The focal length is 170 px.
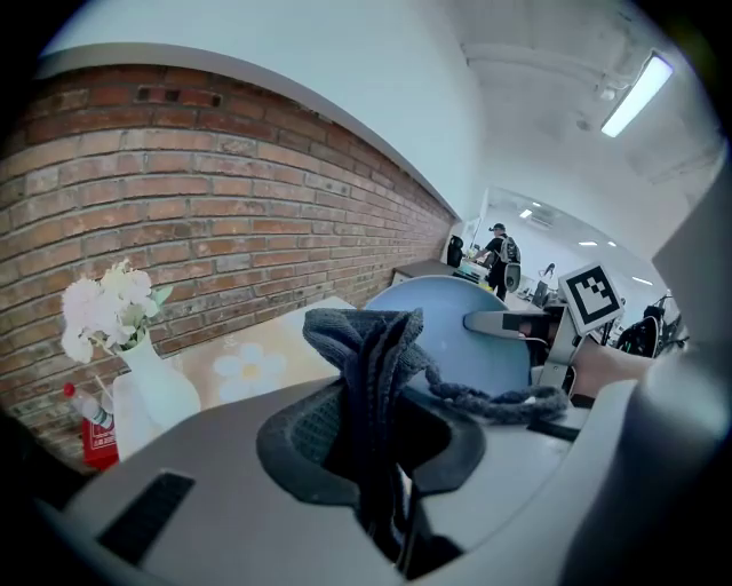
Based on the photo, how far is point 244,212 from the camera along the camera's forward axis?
454 mm

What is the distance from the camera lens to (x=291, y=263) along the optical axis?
0.682 m

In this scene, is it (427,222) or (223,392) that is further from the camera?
(427,222)

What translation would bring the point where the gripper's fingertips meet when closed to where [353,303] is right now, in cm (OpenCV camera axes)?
(-8.4, 3.2, 111.9)

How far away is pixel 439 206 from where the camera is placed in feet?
6.213

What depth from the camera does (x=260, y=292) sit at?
2.037ft

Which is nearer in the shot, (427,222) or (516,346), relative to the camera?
(516,346)

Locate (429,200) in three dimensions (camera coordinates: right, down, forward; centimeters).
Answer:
(65.5, -92.3, 157.0)

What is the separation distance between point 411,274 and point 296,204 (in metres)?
1.124

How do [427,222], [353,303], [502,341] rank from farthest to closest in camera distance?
[427,222], [353,303], [502,341]

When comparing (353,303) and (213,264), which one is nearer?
(213,264)

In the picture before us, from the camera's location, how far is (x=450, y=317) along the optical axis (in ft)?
0.771

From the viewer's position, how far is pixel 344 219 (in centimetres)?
81.1

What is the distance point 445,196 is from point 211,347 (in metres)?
1.889

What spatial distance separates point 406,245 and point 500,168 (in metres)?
2.574

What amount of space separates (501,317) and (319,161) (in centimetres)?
74.3

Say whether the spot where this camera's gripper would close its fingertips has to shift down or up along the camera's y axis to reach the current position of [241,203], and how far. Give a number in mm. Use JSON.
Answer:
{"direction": "up", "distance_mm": 329}

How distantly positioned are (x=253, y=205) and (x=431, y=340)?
0.617 meters

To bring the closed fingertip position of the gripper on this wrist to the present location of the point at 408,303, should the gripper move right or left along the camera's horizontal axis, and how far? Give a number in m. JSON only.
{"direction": "right", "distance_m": 0.057}

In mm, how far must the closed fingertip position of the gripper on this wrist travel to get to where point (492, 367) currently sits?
169

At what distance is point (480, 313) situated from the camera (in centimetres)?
20.3

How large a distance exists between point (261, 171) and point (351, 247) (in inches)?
23.37

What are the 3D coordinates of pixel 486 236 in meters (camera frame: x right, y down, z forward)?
(3.891, -1.779, 4.709)

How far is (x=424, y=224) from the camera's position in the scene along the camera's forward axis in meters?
1.727

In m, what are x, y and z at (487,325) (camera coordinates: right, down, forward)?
(0.157, 0.043, 0.192)

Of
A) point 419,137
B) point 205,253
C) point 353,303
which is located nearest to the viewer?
point 205,253

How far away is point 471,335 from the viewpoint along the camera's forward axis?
218 mm
